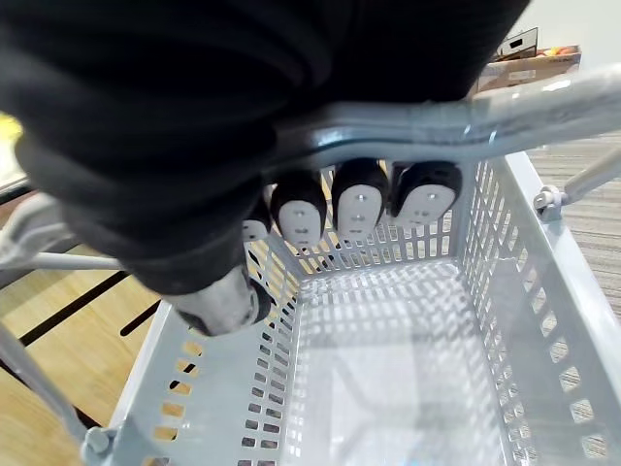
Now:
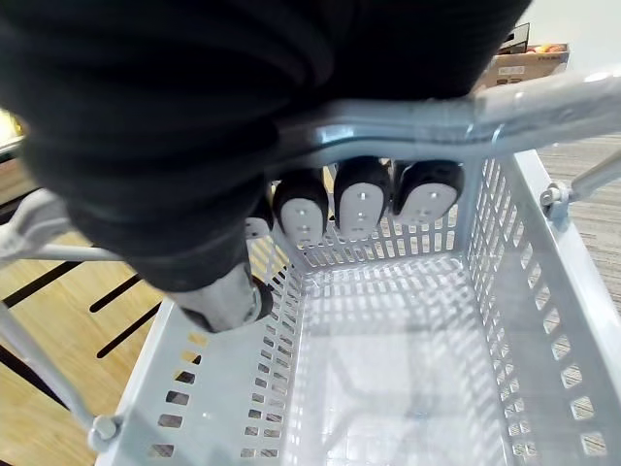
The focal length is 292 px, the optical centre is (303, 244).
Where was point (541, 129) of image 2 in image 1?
on the gripper
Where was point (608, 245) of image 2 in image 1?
out of view
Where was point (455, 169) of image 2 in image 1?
on the gripper
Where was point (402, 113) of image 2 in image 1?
moved
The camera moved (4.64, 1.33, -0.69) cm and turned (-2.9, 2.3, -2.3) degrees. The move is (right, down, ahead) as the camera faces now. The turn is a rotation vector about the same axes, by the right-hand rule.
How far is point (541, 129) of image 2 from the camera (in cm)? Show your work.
Match in image 1: it moves with the camera, so can't triangulate
Depth by eye ≈ 6.5 cm
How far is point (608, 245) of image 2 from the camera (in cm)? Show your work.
Match in image 1: out of view, so can't triangulate
Depth by eye ≈ 68.1 cm
